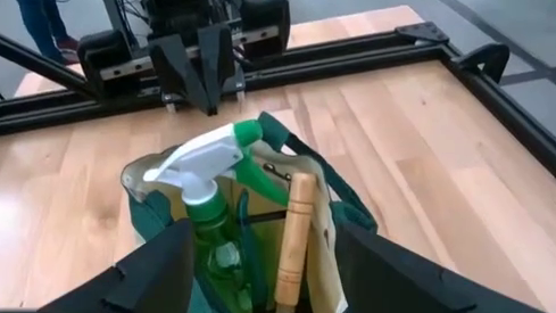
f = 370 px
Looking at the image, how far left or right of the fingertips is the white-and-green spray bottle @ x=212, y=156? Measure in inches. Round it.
1in left
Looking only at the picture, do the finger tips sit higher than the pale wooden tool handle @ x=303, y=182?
no
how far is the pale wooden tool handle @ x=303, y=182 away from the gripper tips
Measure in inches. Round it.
6in
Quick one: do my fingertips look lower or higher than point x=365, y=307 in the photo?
higher
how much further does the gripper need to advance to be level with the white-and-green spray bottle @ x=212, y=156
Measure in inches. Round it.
5in
